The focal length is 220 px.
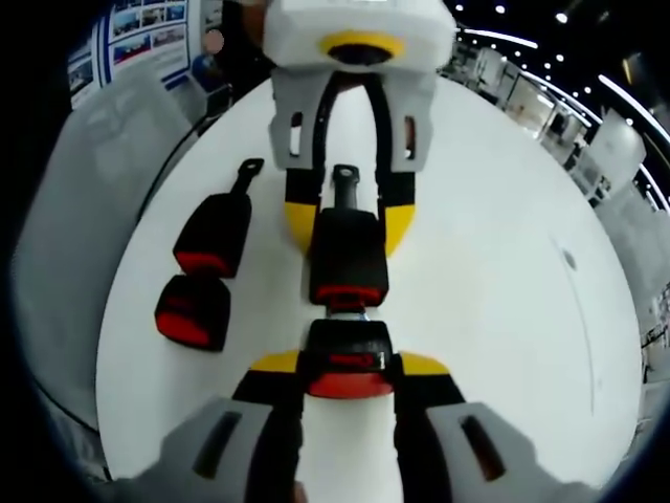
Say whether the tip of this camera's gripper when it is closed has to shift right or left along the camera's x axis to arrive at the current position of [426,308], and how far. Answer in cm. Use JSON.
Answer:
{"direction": "right", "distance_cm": 6.1}

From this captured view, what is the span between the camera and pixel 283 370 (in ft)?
0.270

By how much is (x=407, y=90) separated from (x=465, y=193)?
0.197m

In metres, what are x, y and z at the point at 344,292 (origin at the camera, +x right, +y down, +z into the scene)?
(0.002, 0.022, 0.132)

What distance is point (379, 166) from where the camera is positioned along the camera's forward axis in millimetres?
129

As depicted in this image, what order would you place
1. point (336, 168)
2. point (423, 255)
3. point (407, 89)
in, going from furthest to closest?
point (336, 168)
point (423, 255)
point (407, 89)

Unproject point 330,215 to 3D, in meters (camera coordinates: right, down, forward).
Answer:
(-0.009, -0.031, 0.164)

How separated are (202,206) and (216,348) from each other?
0.368 ft

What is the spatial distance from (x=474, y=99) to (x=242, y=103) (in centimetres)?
112.4

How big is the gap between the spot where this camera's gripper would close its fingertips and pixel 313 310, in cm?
4.1

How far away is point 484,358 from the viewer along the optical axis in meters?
0.136

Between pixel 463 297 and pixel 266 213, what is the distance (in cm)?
18.9

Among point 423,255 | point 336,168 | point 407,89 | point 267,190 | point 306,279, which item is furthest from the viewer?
point 336,168

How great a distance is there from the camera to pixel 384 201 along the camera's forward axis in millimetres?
133

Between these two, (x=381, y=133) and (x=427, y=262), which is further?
(x=427, y=262)

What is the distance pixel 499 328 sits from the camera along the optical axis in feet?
0.496

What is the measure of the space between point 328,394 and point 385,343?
1.69 inches

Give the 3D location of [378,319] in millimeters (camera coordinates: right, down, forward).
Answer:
(26, 44, 150)

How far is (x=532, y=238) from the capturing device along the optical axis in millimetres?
223

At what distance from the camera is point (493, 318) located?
0.513 ft

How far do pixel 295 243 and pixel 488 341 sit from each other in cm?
18.1

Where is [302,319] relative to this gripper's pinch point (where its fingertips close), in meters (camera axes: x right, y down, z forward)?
(-0.031, -0.019, 0.019)

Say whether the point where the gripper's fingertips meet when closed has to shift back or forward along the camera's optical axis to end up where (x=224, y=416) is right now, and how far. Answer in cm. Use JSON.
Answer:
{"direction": "back", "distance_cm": 7.7}

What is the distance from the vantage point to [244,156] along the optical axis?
0.242 metres

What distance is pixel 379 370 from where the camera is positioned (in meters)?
0.103

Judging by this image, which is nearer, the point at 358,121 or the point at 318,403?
the point at 318,403

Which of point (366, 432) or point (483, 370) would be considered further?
point (483, 370)
